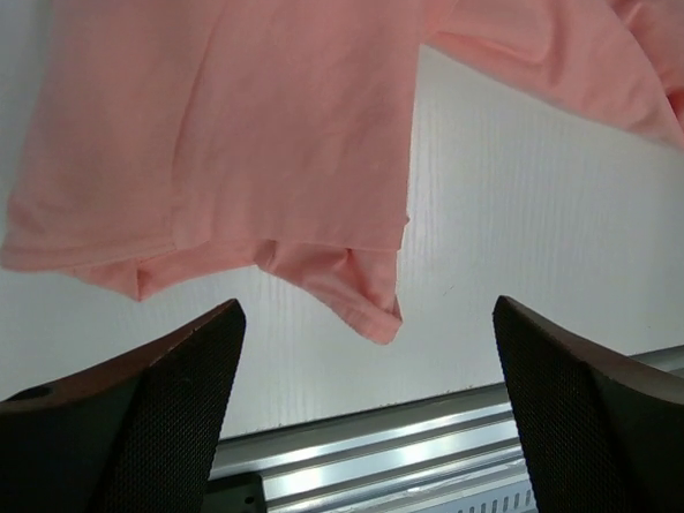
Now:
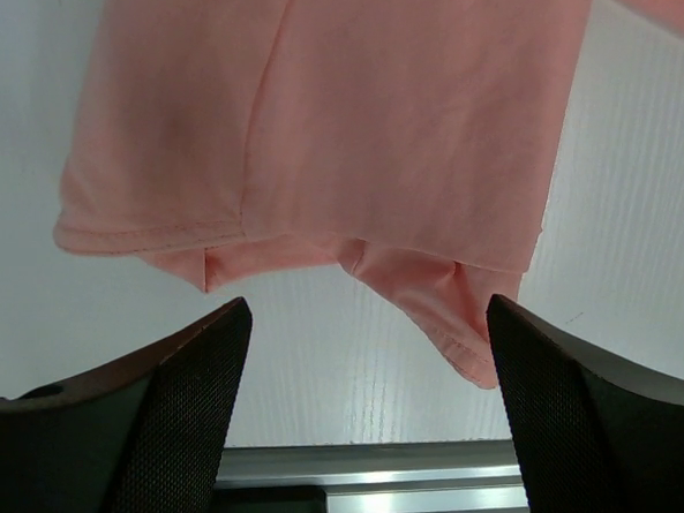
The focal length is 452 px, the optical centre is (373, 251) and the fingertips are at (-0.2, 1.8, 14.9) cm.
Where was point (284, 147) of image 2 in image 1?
[204, 171]
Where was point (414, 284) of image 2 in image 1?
[318, 270]
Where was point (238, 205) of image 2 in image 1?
[168, 220]
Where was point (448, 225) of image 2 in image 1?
[338, 221]
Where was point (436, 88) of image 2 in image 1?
[318, 118]
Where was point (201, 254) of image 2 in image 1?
[133, 267]
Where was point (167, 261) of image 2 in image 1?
[102, 275]
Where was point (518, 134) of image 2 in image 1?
[380, 147]
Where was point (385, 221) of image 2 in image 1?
[290, 223]
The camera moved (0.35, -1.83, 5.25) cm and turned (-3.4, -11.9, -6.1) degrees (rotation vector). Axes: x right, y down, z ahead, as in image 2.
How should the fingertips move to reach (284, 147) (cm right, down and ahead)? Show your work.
Same point in image 1: (204, 171)
Lens distortion: small
With the camera's turn undone = (204, 171) rotated by (3.4, 11.9, 6.1) degrees = (313, 136)
Parallax in x = 313 − 284 = 29 px
Pixels from centre = 313 − 373 = -60 px
Depth = (focal length × move right − pixels from centre × move ahead) / parallax = (452 × 0.35 − (-60) × 5.25) / 29 = (158.2 − (-315)) / 29 = 473.2 / 29 = 16.3 cm
Right of the camera = (x − centre x) × depth / focal length = (284 − 373) × 16.3 / 452 = -3.2 cm
Down from the camera = (y − centre y) × depth / focal length = (147 − 251) × 16.3 / 452 = -3.8 cm
Offset = (right, down, depth) − fingertips = (-3.2, -3.8, 16.3) − (-0.2, 1.8, 14.9) = (-3.0, -5.6, 1.4) cm
Between the fingers? no
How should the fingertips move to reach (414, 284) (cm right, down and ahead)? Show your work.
Same point in image 1: (318, 270)
Lens distortion: small
With the camera's turn undone = (318, 270) rotated by (3.4, 11.9, 6.1) degrees = (412, 242)
Parallax in y = 242 − 284 = -42 px
Pixels from centre = 242 − 251 = -9 px
Depth = (focal length × move down − pixels from centre × move ahead) / parallax = (452 × (-1.83) − (-9) × 5.25) / (-42) = (-827.16 − (-47.25)) / (-42) = -779.91 / (-42) = 18.6 cm
Right of the camera = (x − centre x) × depth / focal length = (414 − 373) × 18.6 / 452 = 1.7 cm
Down from the camera = (y − centre y) × depth / focal length = (284 − 251) × 18.6 / 452 = 1.4 cm
Offset = (right, down, depth) − fingertips = (1.7, 1.4, 18.6) − (-0.2, 1.8, 14.9) = (1.9, -0.4, 3.7) cm
Between the fingers? no
